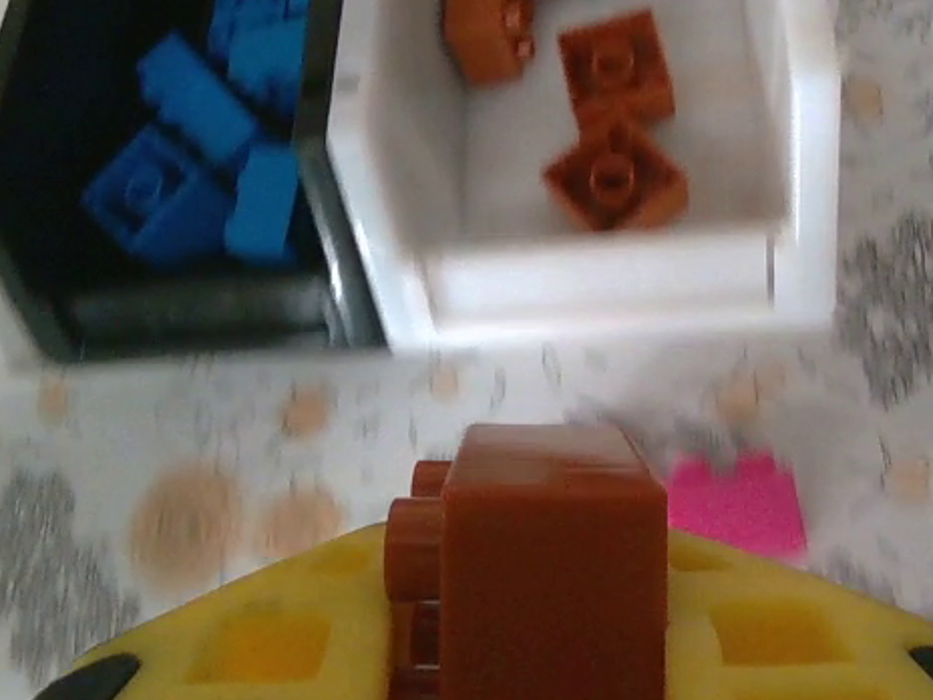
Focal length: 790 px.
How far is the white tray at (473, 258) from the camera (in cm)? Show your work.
Actual size: about 12.1 cm
Edge pixels: (336, 66), (837, 66)
Size in pixels = 837 - 336 = 501 px
Depth = focal length * actual size / size in pixels = 790 * 12.1 / 501 = 19.1 cm
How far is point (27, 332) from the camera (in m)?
0.247
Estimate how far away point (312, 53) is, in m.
0.209
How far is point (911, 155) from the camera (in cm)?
23.8
